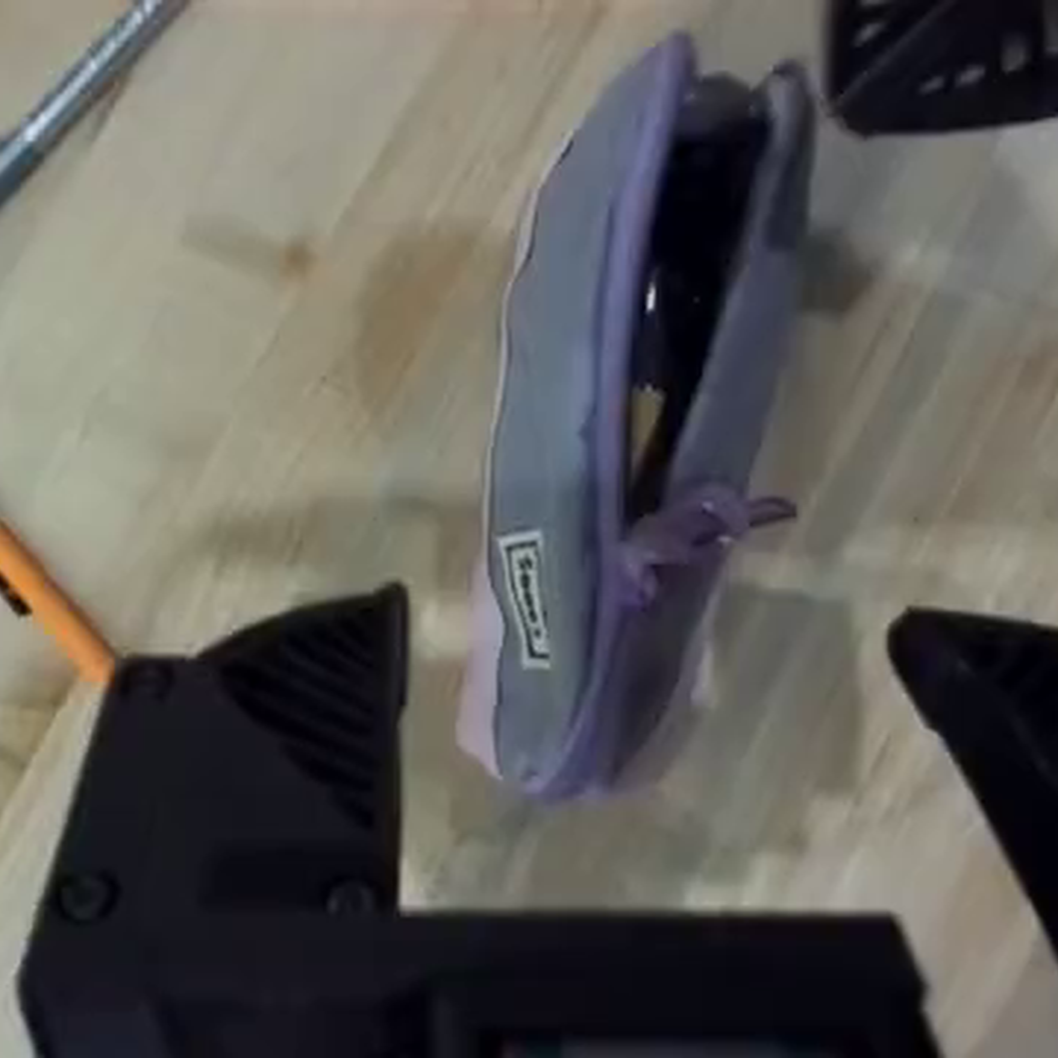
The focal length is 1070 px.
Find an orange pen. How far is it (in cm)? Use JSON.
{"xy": [10, 559], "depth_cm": 36.0}
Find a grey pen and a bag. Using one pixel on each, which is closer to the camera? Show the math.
Grey pen: pixel (54, 119), depth ~ 37.1 cm
Bag: pixel (612, 504), depth ~ 26.6 cm
Compare the depths: 26.6 < 37.1
Closer: bag
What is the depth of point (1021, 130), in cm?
37.4
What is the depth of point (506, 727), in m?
0.319
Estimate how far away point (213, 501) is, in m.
0.368
